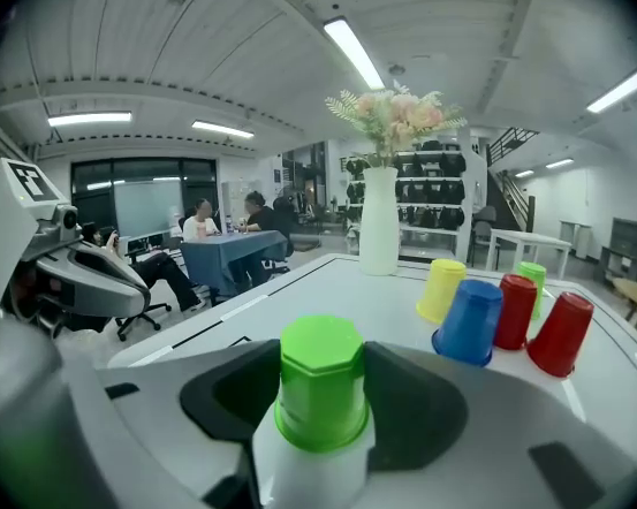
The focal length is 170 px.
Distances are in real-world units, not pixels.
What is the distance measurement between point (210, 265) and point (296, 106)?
3.23 m

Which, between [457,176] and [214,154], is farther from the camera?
[214,154]

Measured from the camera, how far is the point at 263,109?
2698 millimetres

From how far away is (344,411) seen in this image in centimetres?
7.8

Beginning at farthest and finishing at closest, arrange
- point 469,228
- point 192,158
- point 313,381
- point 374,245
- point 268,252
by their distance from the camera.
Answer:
point 192,158
point 469,228
point 268,252
point 374,245
point 313,381

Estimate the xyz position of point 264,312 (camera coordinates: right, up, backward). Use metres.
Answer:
(-0.086, -0.092, -0.260)

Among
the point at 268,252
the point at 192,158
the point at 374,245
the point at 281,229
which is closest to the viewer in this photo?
the point at 374,245

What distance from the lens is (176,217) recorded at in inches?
131.22

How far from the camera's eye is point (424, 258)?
2.79m

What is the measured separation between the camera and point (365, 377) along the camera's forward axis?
8.3 centimetres

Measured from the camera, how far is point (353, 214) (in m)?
3.22

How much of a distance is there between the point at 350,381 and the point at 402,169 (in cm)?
326.1

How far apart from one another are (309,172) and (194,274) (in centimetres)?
404.2

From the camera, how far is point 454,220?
2346 millimetres

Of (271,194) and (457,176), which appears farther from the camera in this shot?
(271,194)

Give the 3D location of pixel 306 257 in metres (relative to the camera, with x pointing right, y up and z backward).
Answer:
(-0.234, -0.058, -3.524)

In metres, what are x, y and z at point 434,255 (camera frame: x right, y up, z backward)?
(2.014, -0.002, -2.672)

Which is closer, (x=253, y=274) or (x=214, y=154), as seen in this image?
(x=253, y=274)

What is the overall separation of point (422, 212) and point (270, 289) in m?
2.98

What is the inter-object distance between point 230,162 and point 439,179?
5.06 meters

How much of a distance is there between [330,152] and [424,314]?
4.69m

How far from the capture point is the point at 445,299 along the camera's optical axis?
0.20 metres

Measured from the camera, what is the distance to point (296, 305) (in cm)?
27.7
